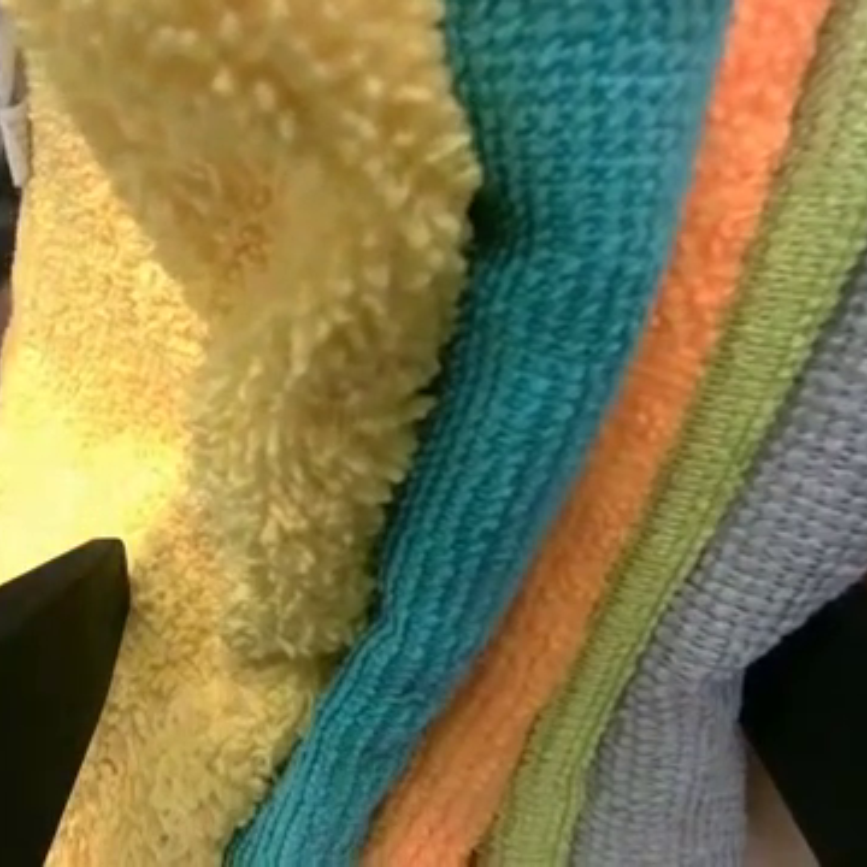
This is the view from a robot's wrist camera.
How far am I from the towel at (x=584, y=71), measured at the fingertips? Tell me briefly. Estimated at 6.8 cm.
